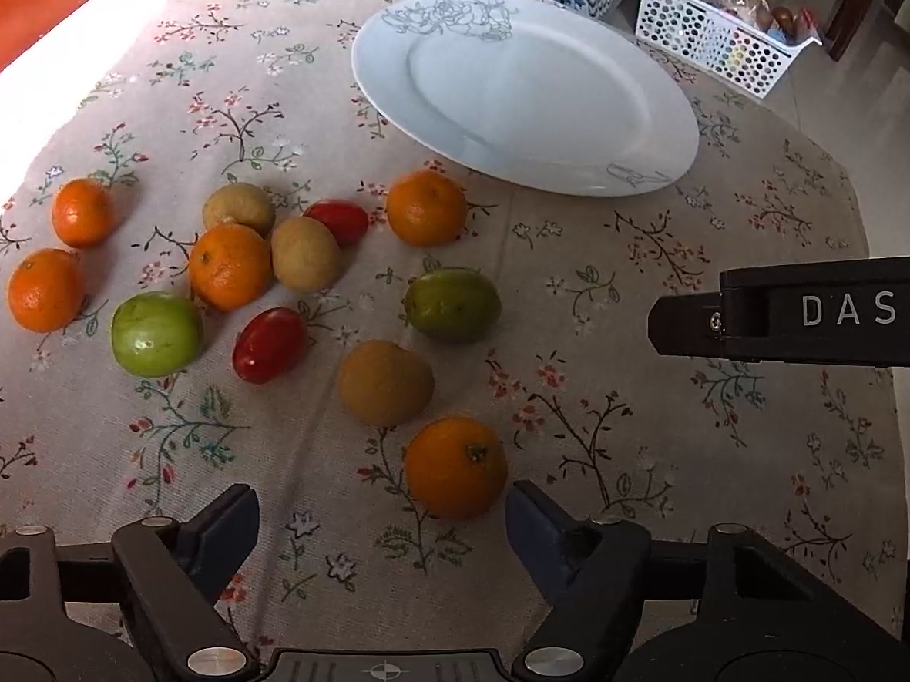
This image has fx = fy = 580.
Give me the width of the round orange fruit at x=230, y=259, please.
approximately 3.0 centimeters

